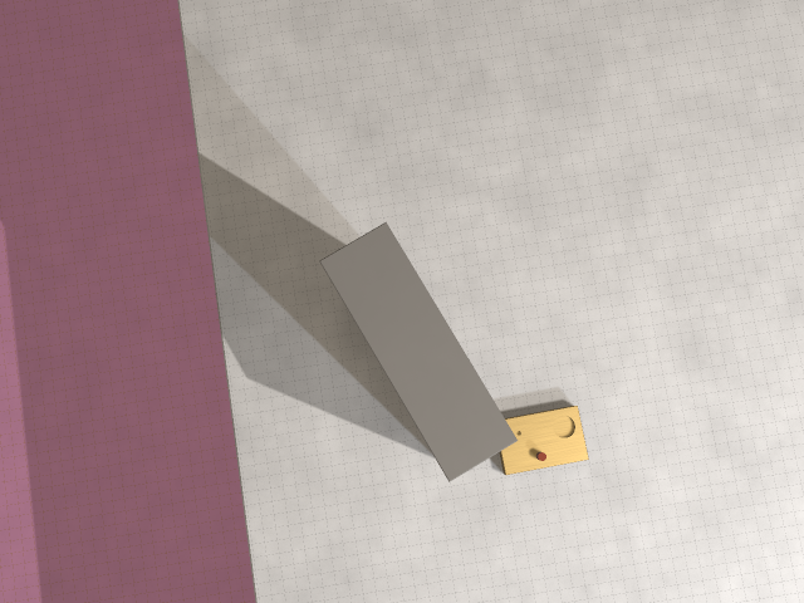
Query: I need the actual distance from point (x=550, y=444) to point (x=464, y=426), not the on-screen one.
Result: ~24 centimetres
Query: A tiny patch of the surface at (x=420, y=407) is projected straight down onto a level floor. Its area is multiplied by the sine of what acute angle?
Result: ~90°
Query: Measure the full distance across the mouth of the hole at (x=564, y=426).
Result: ~2 centimetres
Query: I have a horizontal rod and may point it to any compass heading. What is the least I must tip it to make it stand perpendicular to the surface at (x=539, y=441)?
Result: ~90°
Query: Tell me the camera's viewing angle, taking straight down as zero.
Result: ~7°
